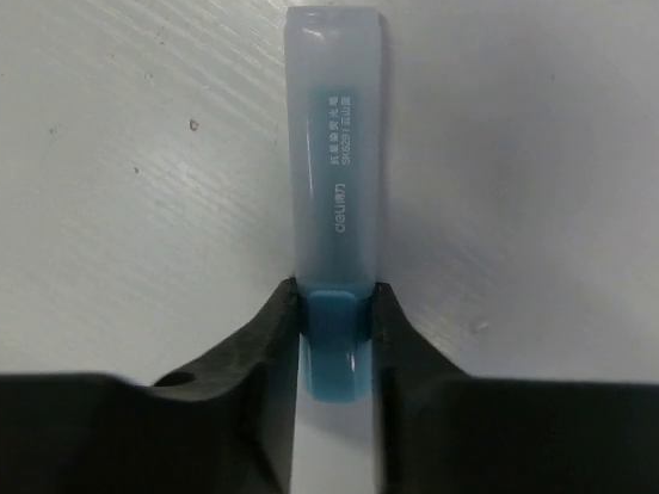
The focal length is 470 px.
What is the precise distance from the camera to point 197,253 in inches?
5.77

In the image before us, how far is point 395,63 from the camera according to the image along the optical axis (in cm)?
11.8

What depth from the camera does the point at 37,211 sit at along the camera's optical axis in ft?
0.47

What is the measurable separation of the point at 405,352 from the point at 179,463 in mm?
47

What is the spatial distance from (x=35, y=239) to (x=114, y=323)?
0.118ft

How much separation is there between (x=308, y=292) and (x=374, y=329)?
0.03 m

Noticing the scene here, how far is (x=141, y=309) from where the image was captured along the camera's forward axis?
15.7 centimetres

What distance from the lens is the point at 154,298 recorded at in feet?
0.51

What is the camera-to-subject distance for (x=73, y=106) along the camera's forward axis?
13.0cm

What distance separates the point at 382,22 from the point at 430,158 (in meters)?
0.04

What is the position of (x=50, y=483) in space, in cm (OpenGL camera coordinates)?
(-1.9, -1.6, -3.3)

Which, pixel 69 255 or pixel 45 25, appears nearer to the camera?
pixel 45 25

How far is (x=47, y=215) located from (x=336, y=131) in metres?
0.09

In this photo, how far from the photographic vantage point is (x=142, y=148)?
0.13 m

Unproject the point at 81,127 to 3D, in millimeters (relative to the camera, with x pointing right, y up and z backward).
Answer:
(-69, 33, -132)

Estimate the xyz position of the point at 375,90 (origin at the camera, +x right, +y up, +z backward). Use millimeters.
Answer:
(11, 39, -113)

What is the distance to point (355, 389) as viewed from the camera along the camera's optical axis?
14.2 cm

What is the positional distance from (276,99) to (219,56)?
18mm

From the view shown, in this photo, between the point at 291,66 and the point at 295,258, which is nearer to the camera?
the point at 291,66

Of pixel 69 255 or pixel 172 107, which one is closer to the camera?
pixel 172 107

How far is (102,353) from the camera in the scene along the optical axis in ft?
0.55
